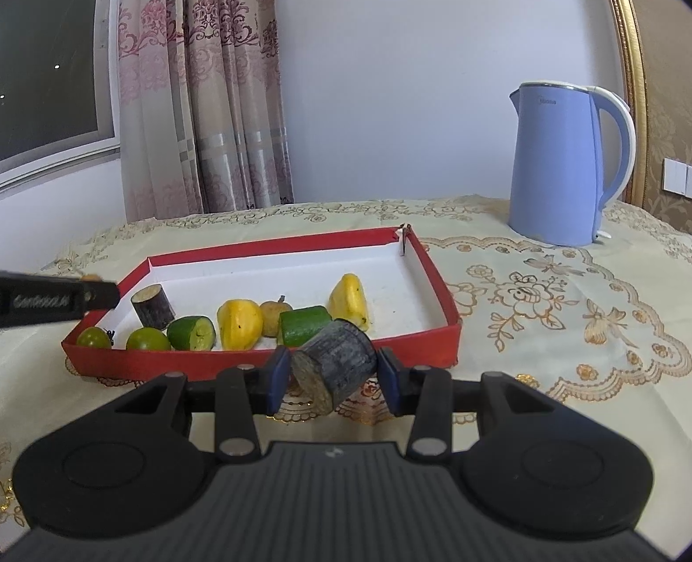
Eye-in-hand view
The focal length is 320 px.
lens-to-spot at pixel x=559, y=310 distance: 25.0 cm
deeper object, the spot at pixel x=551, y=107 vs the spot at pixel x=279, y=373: The spot at pixel x=551, y=107
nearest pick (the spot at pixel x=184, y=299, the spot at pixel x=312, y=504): The spot at pixel x=312, y=504
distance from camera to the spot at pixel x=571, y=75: 65.6 cm
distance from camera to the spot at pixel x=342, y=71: 105.6 cm
